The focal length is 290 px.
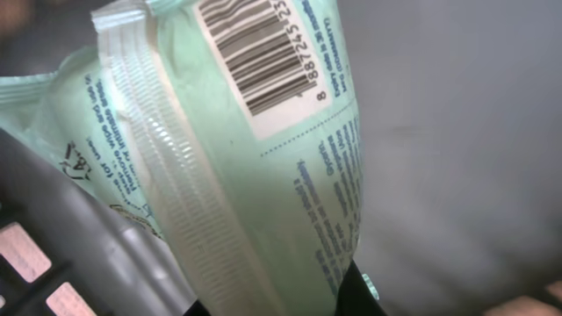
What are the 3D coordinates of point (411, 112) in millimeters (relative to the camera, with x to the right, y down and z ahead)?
(67, -24, 147)

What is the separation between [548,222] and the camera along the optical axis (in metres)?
0.16

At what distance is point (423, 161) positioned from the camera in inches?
6.00

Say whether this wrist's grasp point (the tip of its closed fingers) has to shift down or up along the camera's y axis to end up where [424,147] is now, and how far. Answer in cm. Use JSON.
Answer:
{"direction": "up", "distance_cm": 4.0}

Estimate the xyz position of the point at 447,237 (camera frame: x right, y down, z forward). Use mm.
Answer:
(92, 44, 158)

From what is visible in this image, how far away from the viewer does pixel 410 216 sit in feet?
0.52

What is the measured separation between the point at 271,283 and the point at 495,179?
15.1cm

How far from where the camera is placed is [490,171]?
15.3 centimetres

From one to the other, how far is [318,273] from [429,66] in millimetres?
126

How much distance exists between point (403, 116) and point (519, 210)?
8.5 cm

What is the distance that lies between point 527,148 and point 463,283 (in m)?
0.08

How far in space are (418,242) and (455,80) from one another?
0.292ft

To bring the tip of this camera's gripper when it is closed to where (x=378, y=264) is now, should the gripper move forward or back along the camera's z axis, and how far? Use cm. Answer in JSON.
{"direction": "forward", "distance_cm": 6.9}

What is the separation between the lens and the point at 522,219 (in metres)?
0.16

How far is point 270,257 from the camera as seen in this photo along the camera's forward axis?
6.1cm

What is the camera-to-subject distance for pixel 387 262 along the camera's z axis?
16.3cm

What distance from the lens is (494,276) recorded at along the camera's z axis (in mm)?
161

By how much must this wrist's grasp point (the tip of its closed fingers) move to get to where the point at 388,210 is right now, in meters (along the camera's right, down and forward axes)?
(0.060, -0.005, 0.063)

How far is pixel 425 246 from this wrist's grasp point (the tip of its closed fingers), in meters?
0.10

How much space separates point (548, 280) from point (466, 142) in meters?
0.09

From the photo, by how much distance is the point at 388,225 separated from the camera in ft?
0.52

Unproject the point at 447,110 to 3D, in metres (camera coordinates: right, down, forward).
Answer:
(0.085, -0.025, 0.147)
